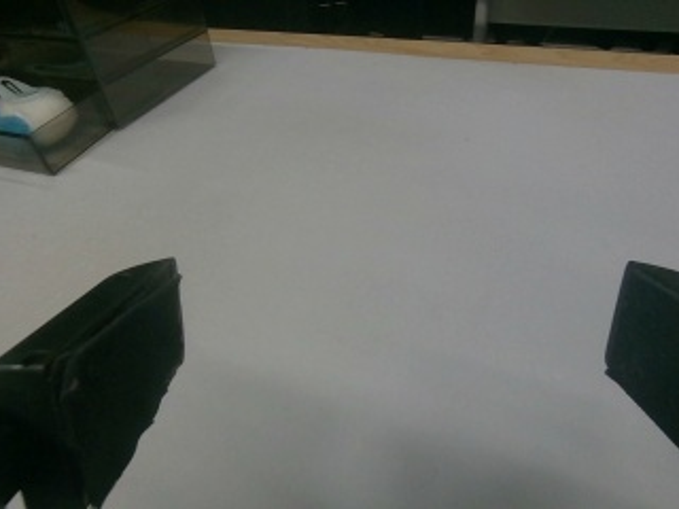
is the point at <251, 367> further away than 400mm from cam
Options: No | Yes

No

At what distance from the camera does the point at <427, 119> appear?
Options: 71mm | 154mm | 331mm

331mm

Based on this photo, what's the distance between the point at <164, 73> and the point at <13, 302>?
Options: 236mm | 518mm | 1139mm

236mm

